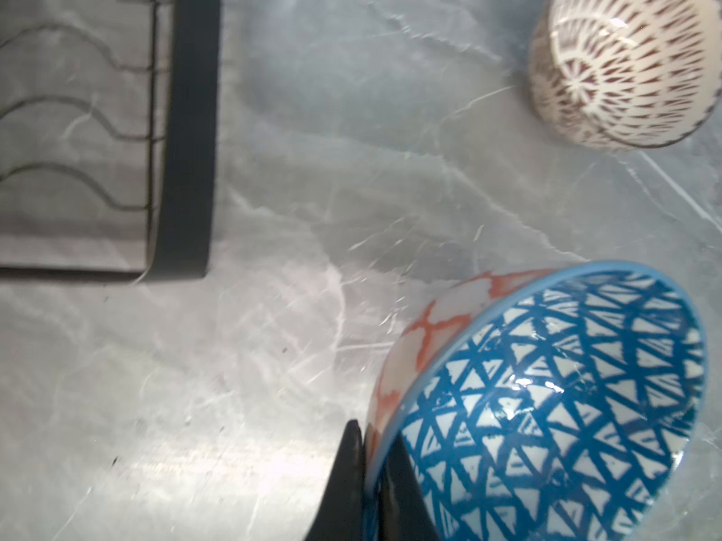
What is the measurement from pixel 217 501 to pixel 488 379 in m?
0.18

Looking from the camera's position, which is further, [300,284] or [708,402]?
[708,402]

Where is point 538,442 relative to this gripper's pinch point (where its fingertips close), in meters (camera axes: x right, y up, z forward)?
(0.074, -0.021, 0.034)

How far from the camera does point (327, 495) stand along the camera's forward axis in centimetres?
6.7

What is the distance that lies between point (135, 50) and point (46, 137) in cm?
7.1

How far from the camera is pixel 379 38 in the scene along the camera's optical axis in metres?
0.20

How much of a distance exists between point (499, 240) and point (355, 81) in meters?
0.14

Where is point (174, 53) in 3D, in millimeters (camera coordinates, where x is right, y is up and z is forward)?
(-75, 82, 124)

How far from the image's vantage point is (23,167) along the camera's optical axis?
0.18 m

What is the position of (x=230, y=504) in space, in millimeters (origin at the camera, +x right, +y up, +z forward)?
(-81, -137, 197)

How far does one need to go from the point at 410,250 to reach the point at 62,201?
21.3 centimetres

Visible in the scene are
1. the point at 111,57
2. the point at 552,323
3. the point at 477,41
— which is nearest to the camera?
the point at 552,323

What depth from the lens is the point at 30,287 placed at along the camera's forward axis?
0.18 m

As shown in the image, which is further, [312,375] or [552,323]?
[312,375]

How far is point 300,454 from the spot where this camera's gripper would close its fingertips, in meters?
0.13

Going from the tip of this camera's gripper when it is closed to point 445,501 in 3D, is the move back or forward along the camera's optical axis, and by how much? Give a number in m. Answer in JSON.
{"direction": "forward", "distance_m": 0.028}

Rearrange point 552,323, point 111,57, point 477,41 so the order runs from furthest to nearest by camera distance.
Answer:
1. point 477,41
2. point 111,57
3. point 552,323

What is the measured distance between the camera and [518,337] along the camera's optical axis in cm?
12.6

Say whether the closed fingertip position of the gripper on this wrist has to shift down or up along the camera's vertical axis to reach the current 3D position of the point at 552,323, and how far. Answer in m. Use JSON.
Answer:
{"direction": "up", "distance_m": 0.028}

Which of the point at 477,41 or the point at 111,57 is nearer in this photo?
the point at 111,57

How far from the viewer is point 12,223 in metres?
0.18

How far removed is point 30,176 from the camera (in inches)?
7.27

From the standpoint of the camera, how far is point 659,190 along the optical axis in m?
0.22

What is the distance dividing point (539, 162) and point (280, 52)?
0.634 ft

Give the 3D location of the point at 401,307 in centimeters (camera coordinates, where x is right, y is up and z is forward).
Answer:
(2.8, -2.3, 20.6)

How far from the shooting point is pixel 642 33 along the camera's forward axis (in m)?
0.19

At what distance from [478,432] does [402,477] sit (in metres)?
0.08
